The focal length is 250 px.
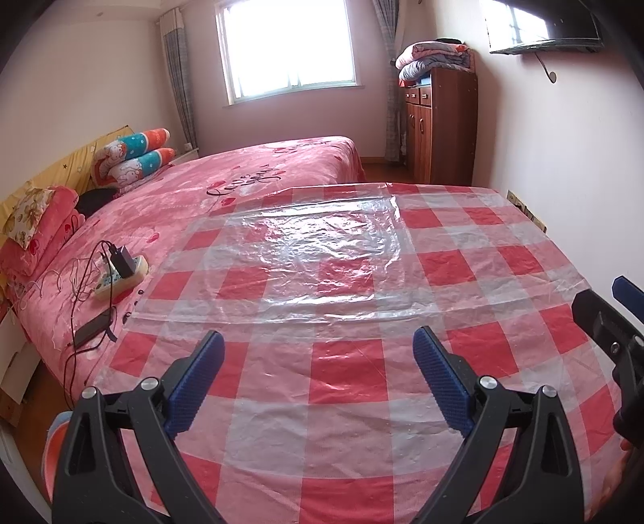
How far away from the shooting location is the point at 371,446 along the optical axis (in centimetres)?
12.3

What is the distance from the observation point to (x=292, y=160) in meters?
1.026

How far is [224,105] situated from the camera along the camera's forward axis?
2217mm

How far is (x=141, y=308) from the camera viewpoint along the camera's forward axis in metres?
0.255

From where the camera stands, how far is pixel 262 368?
18.2cm

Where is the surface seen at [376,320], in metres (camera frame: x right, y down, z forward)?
(0.050, 0.050, 0.206)

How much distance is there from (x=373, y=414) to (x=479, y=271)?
7.43 inches

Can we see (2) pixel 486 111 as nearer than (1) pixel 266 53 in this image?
Yes

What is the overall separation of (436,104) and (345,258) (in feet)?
4.524

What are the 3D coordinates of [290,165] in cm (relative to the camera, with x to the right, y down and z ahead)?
(-11.3, -39.9, 94.9)

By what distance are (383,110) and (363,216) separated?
231.3 centimetres

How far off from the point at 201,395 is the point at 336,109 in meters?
2.615

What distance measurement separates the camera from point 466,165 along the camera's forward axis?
1.279m

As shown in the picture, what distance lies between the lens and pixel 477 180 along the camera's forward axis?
123.5cm

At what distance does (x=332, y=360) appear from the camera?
18.1 cm

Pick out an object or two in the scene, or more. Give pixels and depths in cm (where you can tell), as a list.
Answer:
- red-and-white checked plastic sheet (346,363): 17.7 cm
- clear plastic film (310,258)
- pink bed (242,181): 86.6 cm
- dark phone (93,331)
- power strip (119,282): 45.3 cm

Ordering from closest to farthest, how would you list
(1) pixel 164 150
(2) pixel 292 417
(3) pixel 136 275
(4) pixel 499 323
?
(2) pixel 292 417, (4) pixel 499 323, (3) pixel 136 275, (1) pixel 164 150
